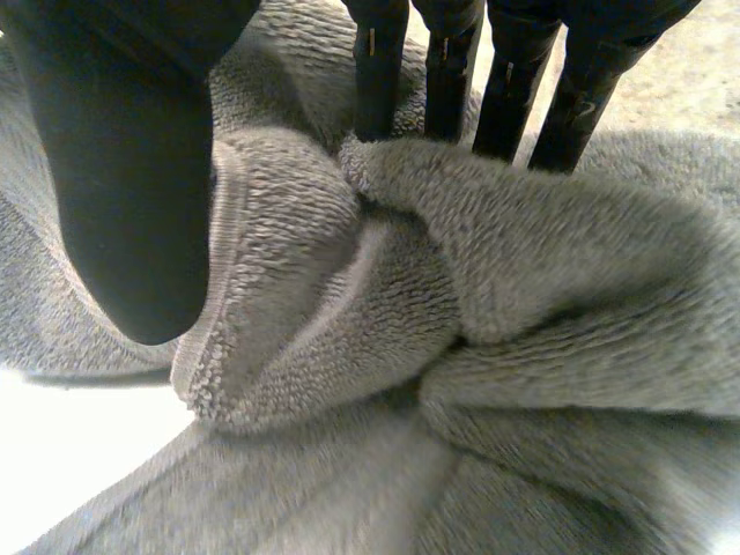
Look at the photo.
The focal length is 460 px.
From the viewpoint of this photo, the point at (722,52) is 496 millimetres away.
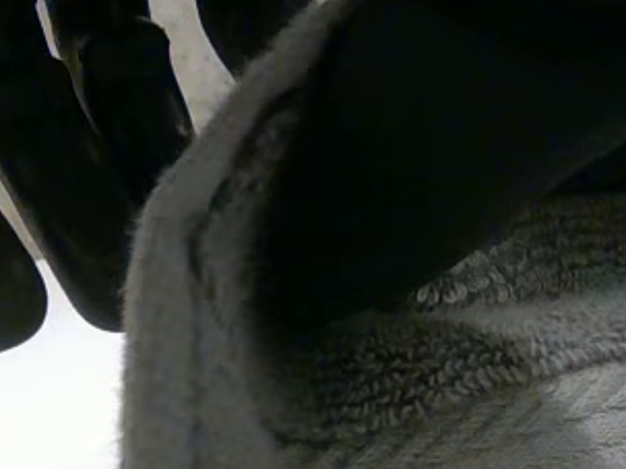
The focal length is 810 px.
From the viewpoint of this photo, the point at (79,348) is 491 millimetres away.
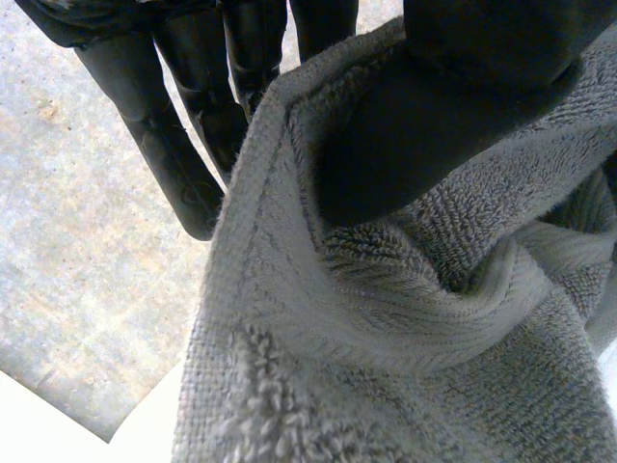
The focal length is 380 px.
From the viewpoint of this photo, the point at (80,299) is 584 millimetres away.
